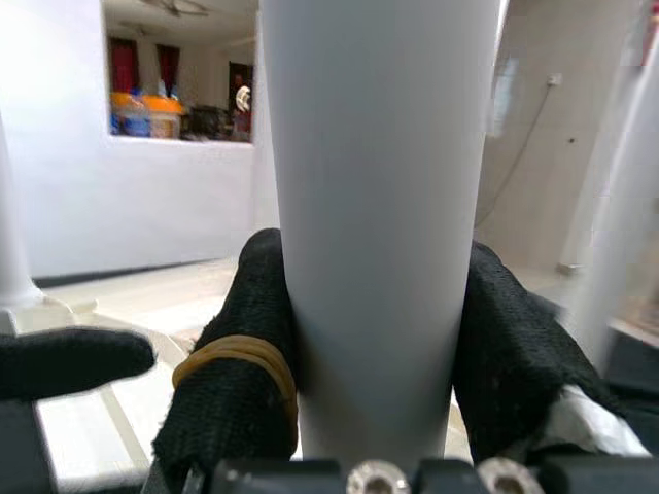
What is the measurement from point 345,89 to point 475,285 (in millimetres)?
40

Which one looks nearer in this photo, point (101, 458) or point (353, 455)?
point (353, 455)

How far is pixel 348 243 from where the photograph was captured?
0.197 feet

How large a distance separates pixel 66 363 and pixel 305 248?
0.154 meters

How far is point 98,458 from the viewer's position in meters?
0.305

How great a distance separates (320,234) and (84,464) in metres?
0.335

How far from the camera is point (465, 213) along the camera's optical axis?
63 mm

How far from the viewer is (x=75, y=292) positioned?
479mm

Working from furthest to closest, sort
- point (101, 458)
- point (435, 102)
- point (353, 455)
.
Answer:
point (101, 458)
point (353, 455)
point (435, 102)

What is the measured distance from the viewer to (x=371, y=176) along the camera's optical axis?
0.057 meters

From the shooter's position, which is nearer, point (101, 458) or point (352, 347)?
point (352, 347)

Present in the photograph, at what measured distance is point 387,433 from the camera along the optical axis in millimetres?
74

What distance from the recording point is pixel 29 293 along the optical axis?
17.92 inches

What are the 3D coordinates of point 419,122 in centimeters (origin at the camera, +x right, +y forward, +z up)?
(1.2, 5.5, 1.6)

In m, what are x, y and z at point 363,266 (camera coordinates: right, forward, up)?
(0.005, 0.061, -0.003)

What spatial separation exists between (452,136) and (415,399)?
0.044 metres

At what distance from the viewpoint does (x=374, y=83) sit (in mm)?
54

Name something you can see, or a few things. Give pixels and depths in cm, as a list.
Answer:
- leg (376,206): 5.8 cm
